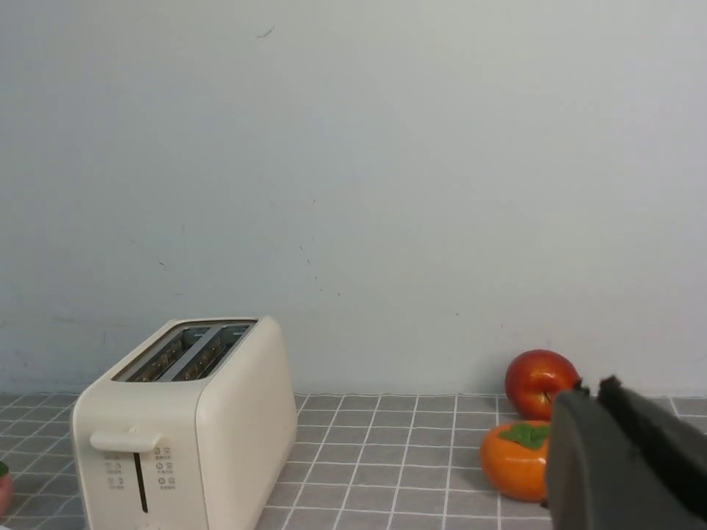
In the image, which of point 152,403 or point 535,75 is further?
point 535,75

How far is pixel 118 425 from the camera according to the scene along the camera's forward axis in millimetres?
514

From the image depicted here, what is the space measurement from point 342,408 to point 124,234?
1.215ft

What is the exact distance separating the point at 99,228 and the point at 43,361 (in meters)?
0.244

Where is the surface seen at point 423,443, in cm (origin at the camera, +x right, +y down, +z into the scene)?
(7.7, 19.6, 73.1)

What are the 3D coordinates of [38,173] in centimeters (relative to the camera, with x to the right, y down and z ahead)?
(-42.3, -12.3, 89.1)

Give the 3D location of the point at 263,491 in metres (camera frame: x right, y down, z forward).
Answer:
(-0.082, 0.207, 0.606)

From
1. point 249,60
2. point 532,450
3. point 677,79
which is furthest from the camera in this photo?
point 249,60

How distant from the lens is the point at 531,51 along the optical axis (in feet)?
2.373

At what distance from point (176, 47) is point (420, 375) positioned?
0.503 m

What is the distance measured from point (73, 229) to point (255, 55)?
352 millimetres

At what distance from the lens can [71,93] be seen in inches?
33.39

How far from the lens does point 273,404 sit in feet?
2.137

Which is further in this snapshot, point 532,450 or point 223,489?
point 532,450

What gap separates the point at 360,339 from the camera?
33.74 inches

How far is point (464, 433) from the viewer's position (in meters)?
0.744

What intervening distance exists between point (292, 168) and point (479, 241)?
9.48 inches

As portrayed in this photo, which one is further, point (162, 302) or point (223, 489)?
point (162, 302)

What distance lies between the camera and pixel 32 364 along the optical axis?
3.246ft

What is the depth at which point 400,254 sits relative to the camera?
0.814 m

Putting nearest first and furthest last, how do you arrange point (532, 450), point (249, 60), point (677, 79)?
point (532, 450) < point (677, 79) < point (249, 60)

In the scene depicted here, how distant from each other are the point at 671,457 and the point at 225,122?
0.777 meters

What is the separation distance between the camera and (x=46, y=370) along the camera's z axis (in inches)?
38.86
